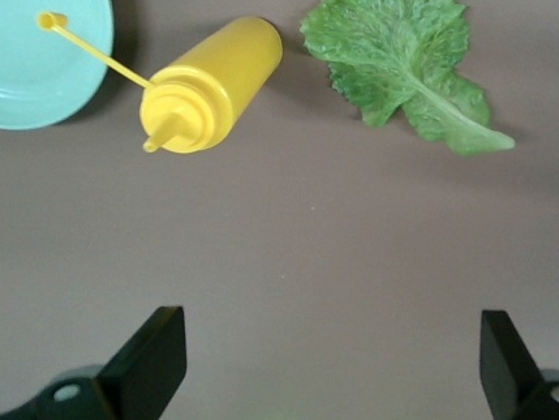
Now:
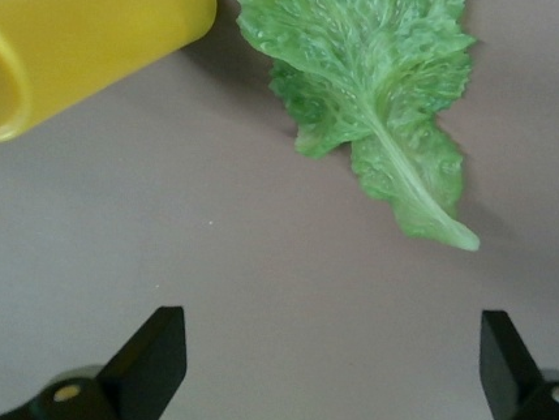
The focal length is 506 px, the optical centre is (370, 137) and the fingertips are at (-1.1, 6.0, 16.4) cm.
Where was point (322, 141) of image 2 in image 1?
[383, 111]
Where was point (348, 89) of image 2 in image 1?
[391, 67]
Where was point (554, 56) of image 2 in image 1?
[521, 1]
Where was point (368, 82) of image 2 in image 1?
[403, 57]
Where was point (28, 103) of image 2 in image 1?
[231, 114]
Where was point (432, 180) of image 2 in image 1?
[468, 111]
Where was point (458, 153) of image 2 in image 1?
[478, 88]
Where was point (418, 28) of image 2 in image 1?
[426, 10]
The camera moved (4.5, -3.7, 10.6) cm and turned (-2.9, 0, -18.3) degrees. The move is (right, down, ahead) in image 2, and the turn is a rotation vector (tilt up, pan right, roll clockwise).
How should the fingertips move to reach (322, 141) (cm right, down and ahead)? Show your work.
Same point in image 1: (383, 111)
Lens distortion: small
With the camera's turn undone = (383, 111) rotated by (2.9, 0, 18.3) degrees = (395, 91)
Disparity in x = 395 − 322 = 73 px
Pixels from centre = 395 − 370 = 25 px
Depth = (focal length × move right − pixels from centre × move ahead) / disparity = (506 × 4.5 − 25 × 10.6) / 73 = (2277 − 265) / 73 = 2012 / 73 = 27.6 cm
Right of the camera = (x − centre x) × depth / focal length = (322 − 370) × 27.6 / 506 = -2.6 cm
Down from the camera = (y − centre y) × depth / focal length = (141 − 137) × 27.6 / 506 = 0.2 cm
Offset = (right, down, depth) − fingertips = (-2.6, 0.2, 27.6) − (-1.1, 6.0, 16.4) = (-1.5, -5.8, 11.2) cm
Would closing now pinch that exact spot? no
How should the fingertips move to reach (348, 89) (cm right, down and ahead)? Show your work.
Same point in image 1: (391, 67)
Lens distortion: small
With the camera's turn undone = (391, 67) rotated by (2.9, 0, 18.3) degrees = (416, 51)
Disparity in x = 416 − 348 = 68 px
Pixels from centre = 416 − 370 = 46 px
Depth = (focal length × move right − pixels from centre × move ahead) / disparity = (506 × 4.5 − 46 × 10.6) / 68 = (2277 − 487.6) / 68 = 1789.4 / 68 = 26.3 cm
Right of the camera = (x − centre x) × depth / focal length = (348 − 370) × 26.3 / 506 = -1.1 cm
Down from the camera = (y − centre y) × depth / focal length = (89 − 137) × 26.3 / 506 = -2.5 cm
Offset = (right, down, depth) − fingertips = (-1.1, -2.5, 26.3) − (-1.1, 6.0, 16.4) = (0.0, -8.5, 9.9) cm
Would closing now pinch that exact spot? no
